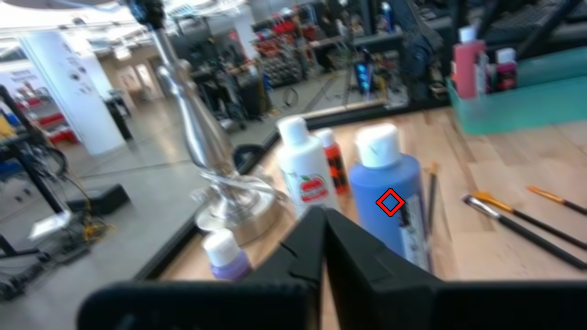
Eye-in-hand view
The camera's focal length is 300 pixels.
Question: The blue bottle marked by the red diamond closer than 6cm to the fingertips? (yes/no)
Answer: no

